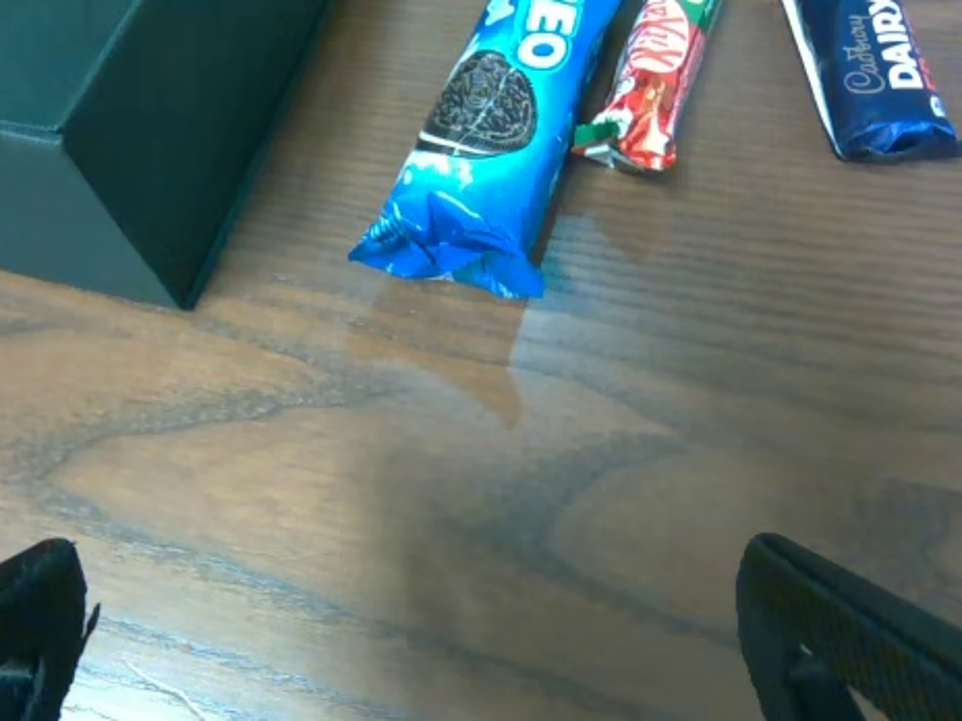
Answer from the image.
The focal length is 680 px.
- Tell me the sideways distance I'd have to cover to line up with the blue packet at (x=869, y=77). Reply in plain English.
- Something like 0.150 m to the right.
- Along the approach direction, how far must the gripper still advance to reach the blue packet at (x=869, y=77)? Reply in plain English.
- About 0.160 m, forward only.
